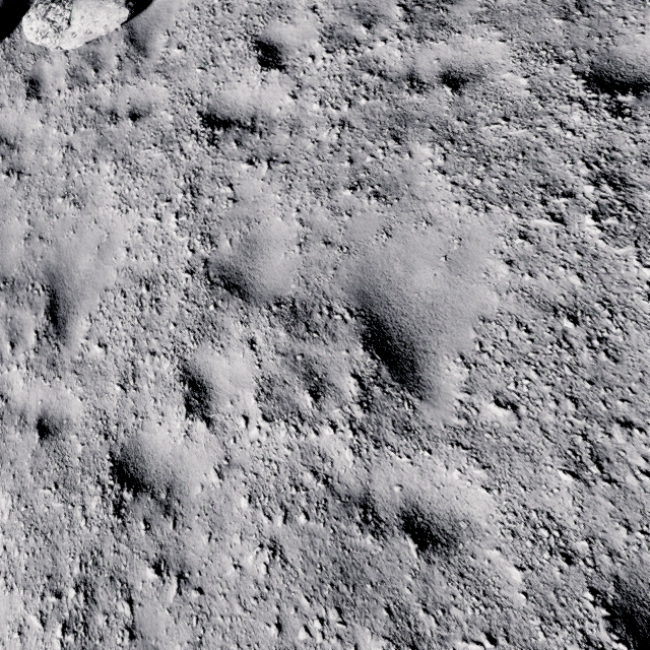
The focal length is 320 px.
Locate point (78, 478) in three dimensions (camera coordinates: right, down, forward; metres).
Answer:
(-2.55, 1.60, 3.37)

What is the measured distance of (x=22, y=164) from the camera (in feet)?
16.1

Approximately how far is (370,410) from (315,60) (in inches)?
159

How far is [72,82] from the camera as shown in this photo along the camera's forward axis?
4.99 m

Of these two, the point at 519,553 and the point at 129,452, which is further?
the point at 129,452

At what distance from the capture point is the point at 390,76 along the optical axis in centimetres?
353

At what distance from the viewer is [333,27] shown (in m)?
3.87

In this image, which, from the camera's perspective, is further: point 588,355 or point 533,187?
point 533,187

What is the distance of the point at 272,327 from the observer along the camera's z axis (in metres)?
3.15

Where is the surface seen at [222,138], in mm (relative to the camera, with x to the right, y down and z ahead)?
(-1252, -2286, 3986)

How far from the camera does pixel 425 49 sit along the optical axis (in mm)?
3479

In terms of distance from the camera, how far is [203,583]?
2721 millimetres

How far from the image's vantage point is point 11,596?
319cm

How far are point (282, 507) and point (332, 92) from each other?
4.30 m

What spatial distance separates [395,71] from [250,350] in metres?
3.37

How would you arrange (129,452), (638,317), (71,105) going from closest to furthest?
(638,317)
(129,452)
(71,105)

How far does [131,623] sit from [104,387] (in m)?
2.18

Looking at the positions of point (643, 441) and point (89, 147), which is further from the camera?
point (89, 147)

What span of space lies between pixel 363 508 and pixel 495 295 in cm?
202

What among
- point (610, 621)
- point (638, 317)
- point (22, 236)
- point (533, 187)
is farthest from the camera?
point (22, 236)

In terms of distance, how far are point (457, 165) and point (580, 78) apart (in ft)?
4.33

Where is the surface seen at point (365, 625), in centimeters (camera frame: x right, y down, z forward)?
(29, 215, 233)

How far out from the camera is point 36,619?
3.04 meters
